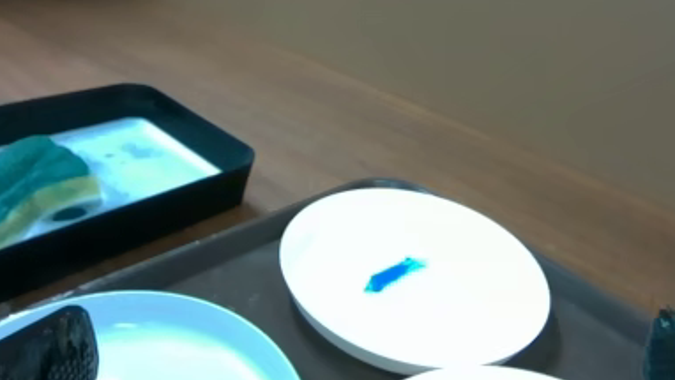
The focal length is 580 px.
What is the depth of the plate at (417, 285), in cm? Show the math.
Actual size ≈ 18.1 cm
Edges: (281, 239), (543, 326)
Size in the image = √((543 − 281)² + (326 − 239)²) = 276 px
Depth = focal length × actual size / size in the image = 580 × 18.1 / 276 = 38.0 cm
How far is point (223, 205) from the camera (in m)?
0.441
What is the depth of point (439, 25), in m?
0.696
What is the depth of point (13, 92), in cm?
57.1
